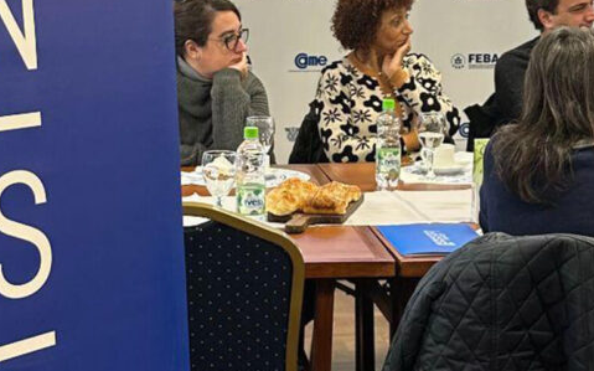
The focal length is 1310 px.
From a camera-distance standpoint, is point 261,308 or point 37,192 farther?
point 261,308

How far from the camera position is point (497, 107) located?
13.7 feet

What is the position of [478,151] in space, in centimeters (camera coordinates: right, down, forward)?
(39, -7, 278)

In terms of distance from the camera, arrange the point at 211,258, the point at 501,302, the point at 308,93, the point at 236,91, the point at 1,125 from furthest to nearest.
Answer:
the point at 308,93 → the point at 236,91 → the point at 211,258 → the point at 501,302 → the point at 1,125

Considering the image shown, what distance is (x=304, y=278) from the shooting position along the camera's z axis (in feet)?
7.56

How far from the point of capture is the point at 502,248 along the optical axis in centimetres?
178

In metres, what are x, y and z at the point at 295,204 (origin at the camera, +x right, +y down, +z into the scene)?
(0.00, 0.04, 2.90)

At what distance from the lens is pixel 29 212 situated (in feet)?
3.50

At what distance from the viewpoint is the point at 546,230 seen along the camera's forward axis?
7.50 ft

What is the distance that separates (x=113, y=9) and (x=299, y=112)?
4.89 metres

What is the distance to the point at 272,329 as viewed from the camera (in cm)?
228

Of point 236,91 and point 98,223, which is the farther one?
point 236,91

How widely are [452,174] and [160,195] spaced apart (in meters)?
2.43

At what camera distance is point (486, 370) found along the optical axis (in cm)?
178

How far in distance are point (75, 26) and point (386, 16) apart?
3.10 m

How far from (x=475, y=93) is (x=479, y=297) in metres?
4.36

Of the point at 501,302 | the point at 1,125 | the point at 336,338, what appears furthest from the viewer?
the point at 336,338

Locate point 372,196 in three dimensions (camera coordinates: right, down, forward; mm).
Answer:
(186, 27, 3214)

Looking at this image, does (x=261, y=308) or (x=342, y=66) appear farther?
(x=342, y=66)

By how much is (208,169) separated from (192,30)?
0.96 metres

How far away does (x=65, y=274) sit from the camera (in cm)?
110

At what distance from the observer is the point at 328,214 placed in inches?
114

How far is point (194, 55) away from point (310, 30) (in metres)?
2.09
